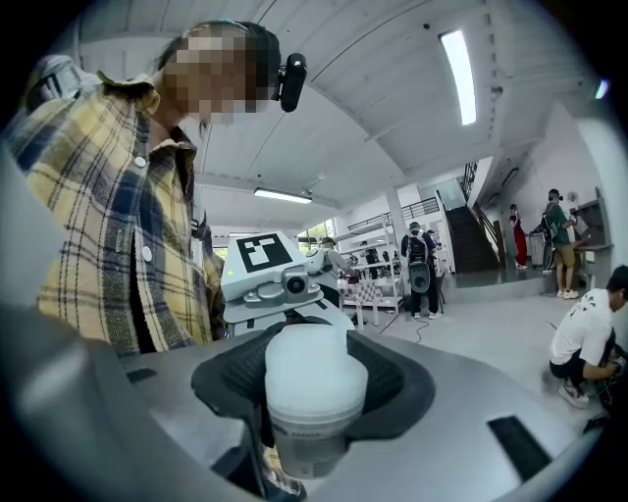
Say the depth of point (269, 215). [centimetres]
~402.9 cm
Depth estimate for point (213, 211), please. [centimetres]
~309.7 cm
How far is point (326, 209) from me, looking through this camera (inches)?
~163.0 in
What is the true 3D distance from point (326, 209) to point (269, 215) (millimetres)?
~1630 mm
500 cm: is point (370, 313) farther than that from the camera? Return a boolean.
false
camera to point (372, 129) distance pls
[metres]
~1.633 m
